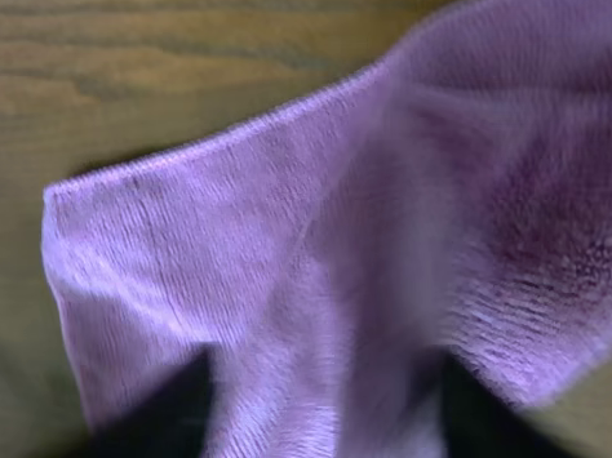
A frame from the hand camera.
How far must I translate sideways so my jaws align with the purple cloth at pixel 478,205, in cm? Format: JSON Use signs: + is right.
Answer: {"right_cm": 5.1}
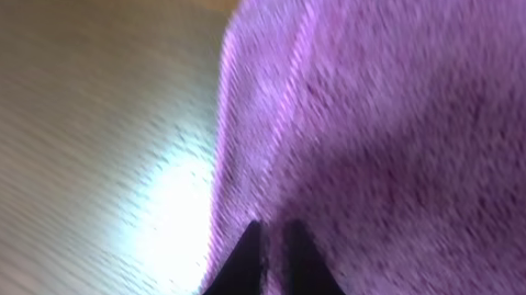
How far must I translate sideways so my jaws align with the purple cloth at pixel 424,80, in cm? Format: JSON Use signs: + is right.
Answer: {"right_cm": 4.5}
